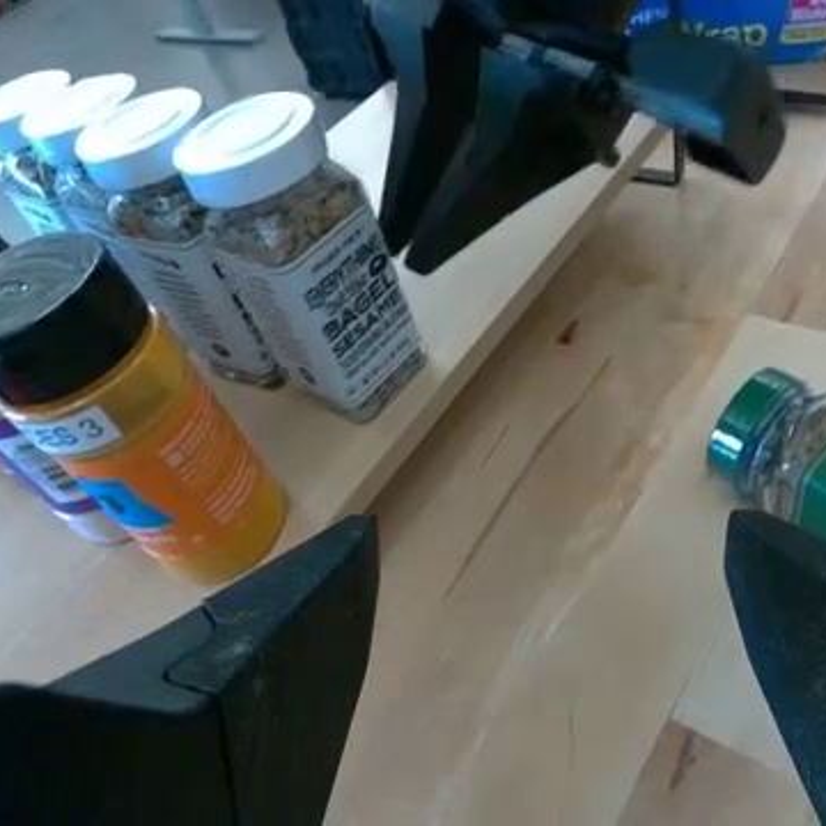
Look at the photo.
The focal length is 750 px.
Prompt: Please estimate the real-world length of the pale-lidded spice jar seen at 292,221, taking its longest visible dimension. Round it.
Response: At full length, the pale-lidded spice jar seen at 292,221 measures close to 11cm.

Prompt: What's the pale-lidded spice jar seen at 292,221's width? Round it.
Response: The pale-lidded spice jar seen at 292,221 has a width of 5cm.

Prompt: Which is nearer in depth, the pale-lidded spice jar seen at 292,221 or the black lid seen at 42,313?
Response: Between the pale-lidded spice jar seen at 292,221 and the black lid seen at 42,313, the lens is nearest to the black lid.

